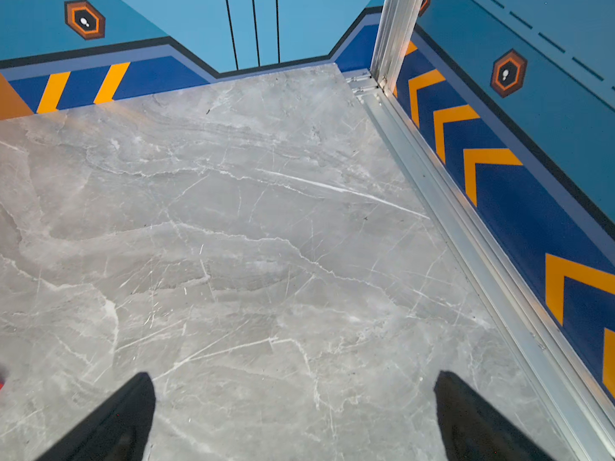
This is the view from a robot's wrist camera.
Question: Compute the distance along the gripper's forward axis from the finger tips to the edge rail at [469, 241]. Answer in a sentence.
Answer: The edge rail at [469, 241] lies ahead of the gripper tips, along the gripper axis, by 24.0 centimeters.

Question: How much do the fingers need to go left or right to get in line with the edge rail at [469, 241]? Answer in a sentence.
Answer: The lateral shift required before the jaws line up with the edge rail at [469, 241] is 21.8 centimeters right.

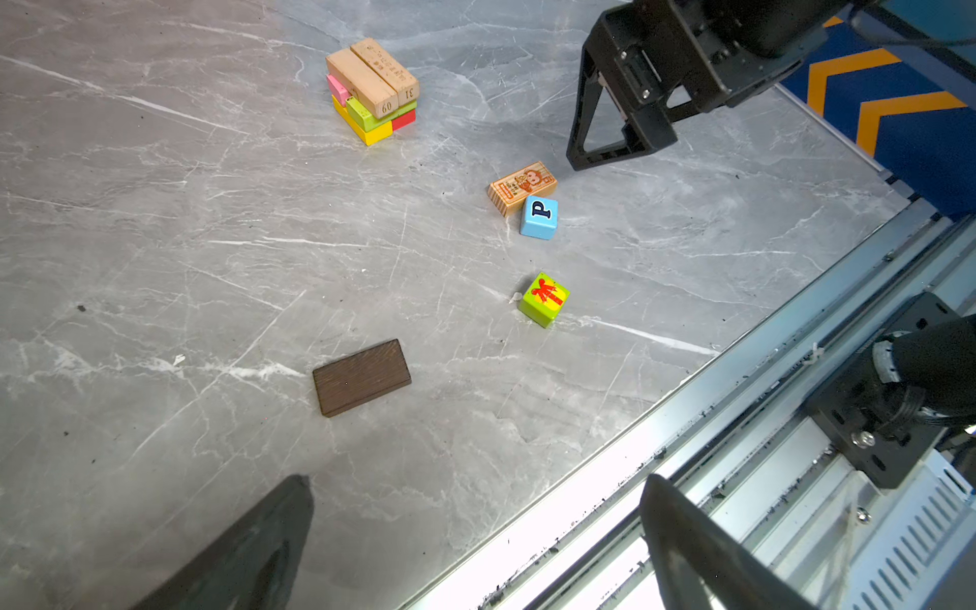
Question: Compute the distance along the gripper's forward axis from the finger tips to the green cube. Answer in a sentence.
Answer: The green cube lies ahead of the gripper tips, along the gripper axis, by 17.5 centimeters.

Question: How much do the fingers need to go left or right to get in line with the green cube? Answer in a sentence.
Answer: The lateral shift required before the jaws line up with the green cube is 5.6 centimeters right.

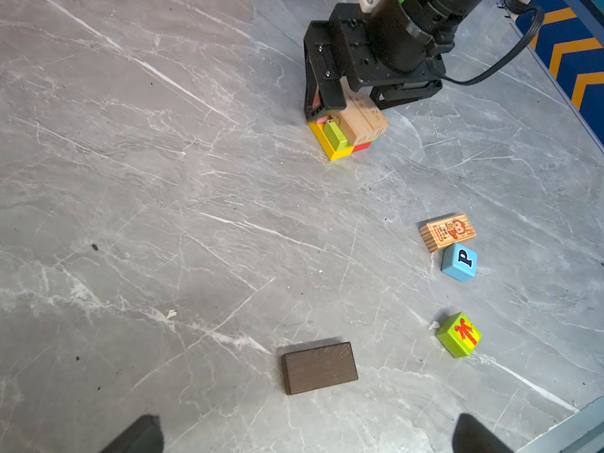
Question: Compute the distance along the gripper's forward axis from the finger tips to the wood block tower at [346, 134]. Answer in a sentence.
Answer: The wood block tower at [346, 134] lies ahead of the gripper tips, along the gripper axis, by 28.4 centimeters.

Question: How much do the fingers need to go left or right to get in line with the wood block tower at [346, 134]? Answer in a sentence.
Answer: The lateral shift required before the jaws line up with the wood block tower at [346, 134] is 4.5 centimeters right.

